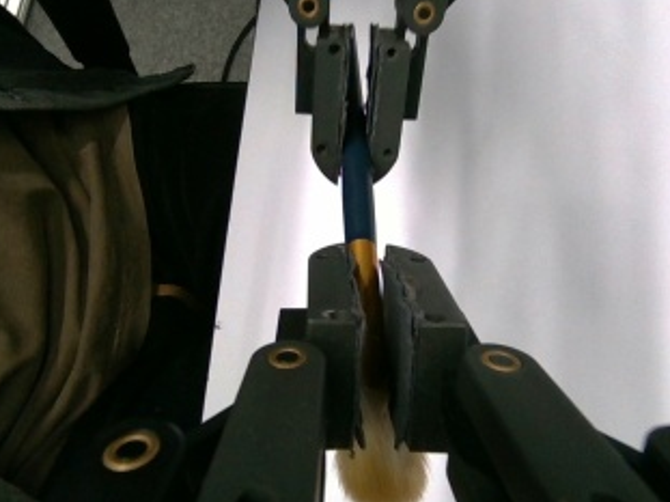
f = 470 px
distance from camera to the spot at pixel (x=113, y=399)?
Approximately 32.7 centimeters.

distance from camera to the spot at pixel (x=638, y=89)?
Approximately 25.0 centimeters.

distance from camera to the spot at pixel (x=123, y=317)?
Approximately 33.2 centimeters.

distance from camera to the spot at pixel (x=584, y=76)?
Approximately 25.4 centimeters.

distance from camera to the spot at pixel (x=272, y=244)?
Approximately 24.4 centimeters.

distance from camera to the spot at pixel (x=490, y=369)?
Approximately 6.6 centimeters.

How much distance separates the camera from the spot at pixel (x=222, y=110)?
Roughly 41.2 centimeters.

